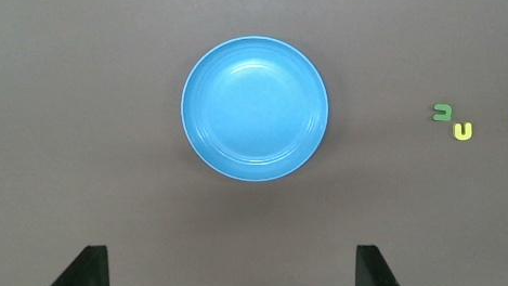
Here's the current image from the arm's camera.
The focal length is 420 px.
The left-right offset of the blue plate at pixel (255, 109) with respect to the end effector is 3 mm to the right.
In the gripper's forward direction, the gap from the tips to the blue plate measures 421 mm.
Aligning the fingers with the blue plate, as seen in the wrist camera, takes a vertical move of 6 mm up.
